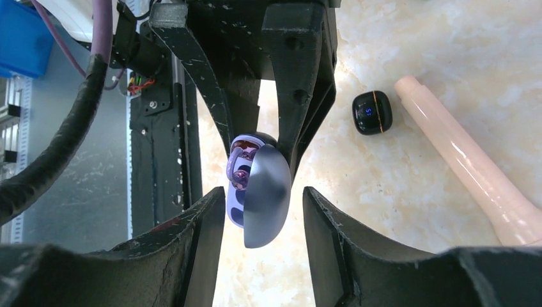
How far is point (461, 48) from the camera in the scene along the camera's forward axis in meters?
0.322

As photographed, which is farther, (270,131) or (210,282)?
(270,131)

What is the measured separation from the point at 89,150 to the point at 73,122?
0.565 meters

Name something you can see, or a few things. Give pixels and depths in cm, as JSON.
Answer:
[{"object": "black case", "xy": [372, 112], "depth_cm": 33.0}, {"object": "pink tube", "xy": [472, 169], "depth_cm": 27.6}]

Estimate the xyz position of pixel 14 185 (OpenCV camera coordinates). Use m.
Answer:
(-0.066, 0.008, 0.071)

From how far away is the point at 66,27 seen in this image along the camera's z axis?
35.5 cm

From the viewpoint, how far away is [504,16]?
309mm

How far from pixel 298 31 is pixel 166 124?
439 mm

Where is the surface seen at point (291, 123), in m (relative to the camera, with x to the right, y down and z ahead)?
(0.011, -0.017, 0.148)

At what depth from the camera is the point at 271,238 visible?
156 millimetres

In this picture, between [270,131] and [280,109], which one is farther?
[270,131]

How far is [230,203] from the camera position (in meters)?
0.176

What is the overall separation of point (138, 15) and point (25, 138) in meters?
0.432

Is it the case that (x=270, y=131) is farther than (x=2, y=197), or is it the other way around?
(x=270, y=131)

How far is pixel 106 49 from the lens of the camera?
4.39 inches

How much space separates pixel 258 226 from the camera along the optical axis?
150 mm

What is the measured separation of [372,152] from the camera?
1.136ft

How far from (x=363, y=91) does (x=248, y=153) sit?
0.836 feet
